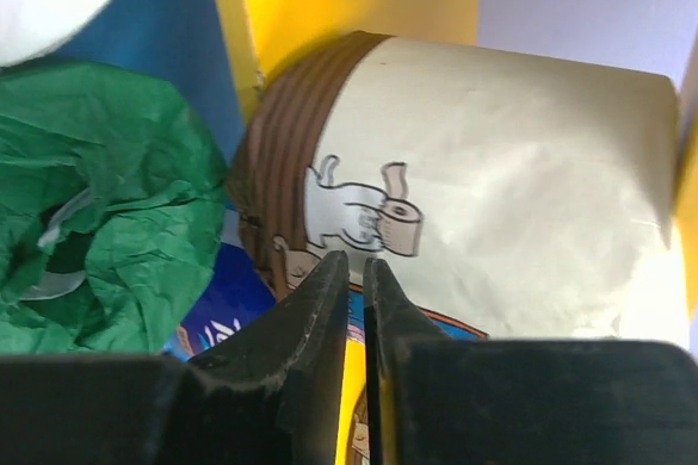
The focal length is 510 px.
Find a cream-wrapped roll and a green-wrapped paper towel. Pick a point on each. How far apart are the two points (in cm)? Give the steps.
Cream-wrapped roll: pixel (467, 161), depth: about 13.2 cm
Green-wrapped paper towel: pixel (51, 167), depth: about 13.2 cm
Gap across the image: about 10.8 cm
Depth gap = 13.2 - 13.2 = 0.0 cm
Total distance = sqrt(gap across the image^2 + depth gap^2) = sqrt(10.8^2 + 0.0^2) = 10.8 cm
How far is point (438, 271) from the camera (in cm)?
13.4
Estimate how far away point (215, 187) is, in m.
0.181
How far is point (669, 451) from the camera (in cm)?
2.9
